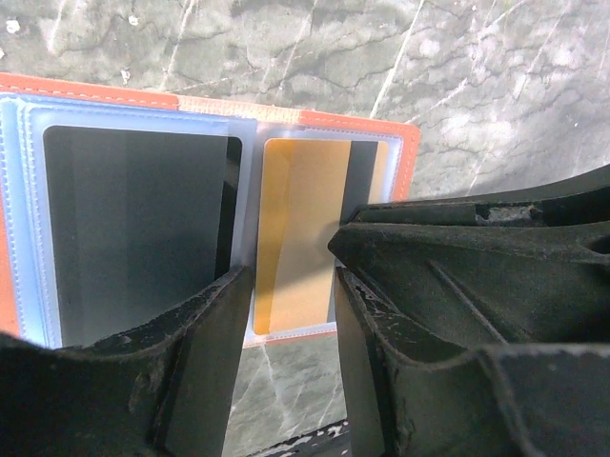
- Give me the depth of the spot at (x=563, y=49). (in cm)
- Depth: 18.2 cm.
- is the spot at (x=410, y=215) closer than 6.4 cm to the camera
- no
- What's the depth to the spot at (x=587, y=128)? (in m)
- The camera is 0.215 m from the spot at (x=587, y=128).
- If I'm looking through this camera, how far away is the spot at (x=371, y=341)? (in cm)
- Looks like 7.8 cm.
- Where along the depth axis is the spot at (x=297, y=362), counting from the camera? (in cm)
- Close to 18.9 cm.
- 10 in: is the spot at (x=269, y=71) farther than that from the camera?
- no
